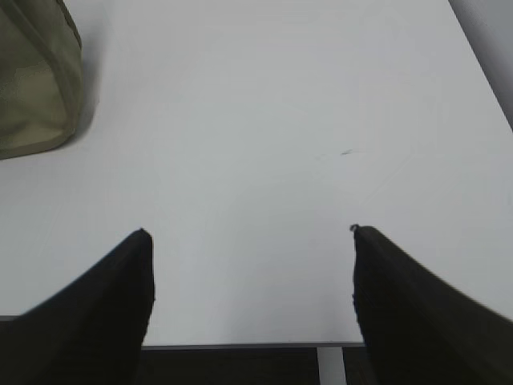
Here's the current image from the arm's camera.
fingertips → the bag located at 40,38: 33 centimetres
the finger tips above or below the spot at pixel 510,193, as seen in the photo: below
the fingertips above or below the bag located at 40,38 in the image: below
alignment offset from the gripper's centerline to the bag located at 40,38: left 18 centimetres; up 4 centimetres
